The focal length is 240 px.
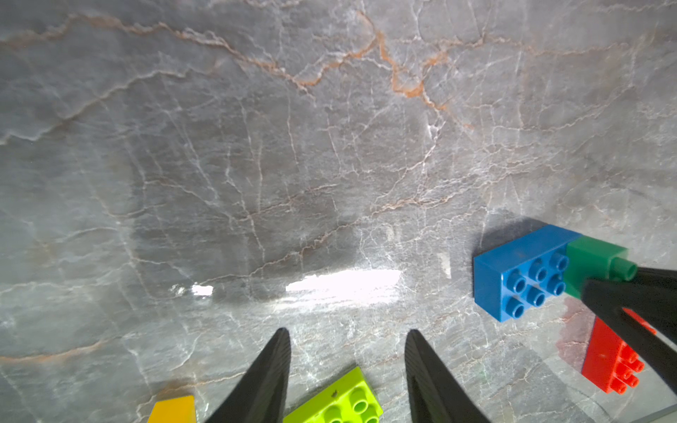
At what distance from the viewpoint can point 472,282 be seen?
148mm

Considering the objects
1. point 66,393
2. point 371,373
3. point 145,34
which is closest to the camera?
point 145,34

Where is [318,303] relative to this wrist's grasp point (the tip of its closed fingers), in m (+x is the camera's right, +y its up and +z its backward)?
(-0.013, 0.006, -0.024)

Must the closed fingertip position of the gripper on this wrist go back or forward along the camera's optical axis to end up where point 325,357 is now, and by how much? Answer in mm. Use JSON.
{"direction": "forward", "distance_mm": 34}

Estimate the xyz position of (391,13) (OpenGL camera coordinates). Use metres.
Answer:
(0.019, 0.075, -0.096)

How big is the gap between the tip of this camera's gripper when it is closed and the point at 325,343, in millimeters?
38

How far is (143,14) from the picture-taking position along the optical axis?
7.5 centimetres

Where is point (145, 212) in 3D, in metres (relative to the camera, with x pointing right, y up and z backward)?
(-0.075, -0.001, -0.088)

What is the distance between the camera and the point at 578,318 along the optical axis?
0.196 meters

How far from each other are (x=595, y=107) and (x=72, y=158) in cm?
25.5

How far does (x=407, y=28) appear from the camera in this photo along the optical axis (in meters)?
0.099

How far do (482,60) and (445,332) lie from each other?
0.481ft

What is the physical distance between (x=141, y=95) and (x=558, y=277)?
8.47 inches

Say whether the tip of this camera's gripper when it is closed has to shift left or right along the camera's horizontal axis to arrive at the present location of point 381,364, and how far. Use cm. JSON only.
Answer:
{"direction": "right", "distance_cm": 2.3}

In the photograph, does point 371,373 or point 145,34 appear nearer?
point 145,34

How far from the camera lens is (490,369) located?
0.177 metres

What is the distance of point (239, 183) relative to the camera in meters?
0.095

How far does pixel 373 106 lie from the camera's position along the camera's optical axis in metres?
0.103

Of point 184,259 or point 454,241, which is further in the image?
point 454,241

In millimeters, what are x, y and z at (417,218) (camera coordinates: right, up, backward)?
(38, -5, -124)

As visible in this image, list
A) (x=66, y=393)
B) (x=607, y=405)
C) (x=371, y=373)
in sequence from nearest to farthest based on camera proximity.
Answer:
(x=66, y=393)
(x=371, y=373)
(x=607, y=405)

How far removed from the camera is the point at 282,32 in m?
0.087

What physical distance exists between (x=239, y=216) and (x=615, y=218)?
259mm

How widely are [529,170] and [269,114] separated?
0.147m

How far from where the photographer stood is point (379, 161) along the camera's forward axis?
11.0 cm

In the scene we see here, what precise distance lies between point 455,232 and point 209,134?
128 millimetres

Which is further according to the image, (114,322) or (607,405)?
(607,405)
